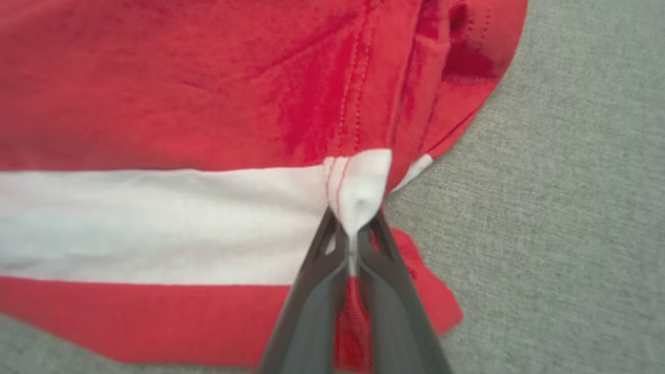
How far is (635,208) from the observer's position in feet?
0.36

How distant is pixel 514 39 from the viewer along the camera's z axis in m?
0.12

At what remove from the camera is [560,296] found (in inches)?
3.87

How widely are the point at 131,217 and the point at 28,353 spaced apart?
0.05 meters

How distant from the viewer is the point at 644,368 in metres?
0.09

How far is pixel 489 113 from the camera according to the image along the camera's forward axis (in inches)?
5.01

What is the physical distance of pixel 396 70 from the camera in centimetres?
10.3

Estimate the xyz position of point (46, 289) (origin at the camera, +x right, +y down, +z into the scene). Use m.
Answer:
(-0.084, 0.030, 0.101)

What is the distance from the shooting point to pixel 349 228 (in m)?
0.08

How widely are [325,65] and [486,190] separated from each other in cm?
6.7

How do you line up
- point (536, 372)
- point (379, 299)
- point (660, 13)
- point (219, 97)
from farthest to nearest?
1. point (660, 13)
2. point (219, 97)
3. point (536, 372)
4. point (379, 299)

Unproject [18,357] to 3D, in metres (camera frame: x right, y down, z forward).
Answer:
(-0.092, 0.050, 0.100)

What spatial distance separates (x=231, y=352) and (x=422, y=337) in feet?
0.18

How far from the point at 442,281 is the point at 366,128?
4.9cm

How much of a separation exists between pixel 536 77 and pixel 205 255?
0.454ft

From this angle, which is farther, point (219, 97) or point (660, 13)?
point (660, 13)

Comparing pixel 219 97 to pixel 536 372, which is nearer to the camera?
pixel 536 372

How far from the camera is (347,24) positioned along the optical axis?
0.385 ft

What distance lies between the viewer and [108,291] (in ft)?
0.33

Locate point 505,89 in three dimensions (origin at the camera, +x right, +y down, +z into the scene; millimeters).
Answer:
(67, -38, 133)

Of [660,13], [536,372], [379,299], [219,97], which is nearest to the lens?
[379,299]

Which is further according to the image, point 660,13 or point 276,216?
point 660,13

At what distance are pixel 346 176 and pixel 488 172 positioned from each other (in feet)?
0.18
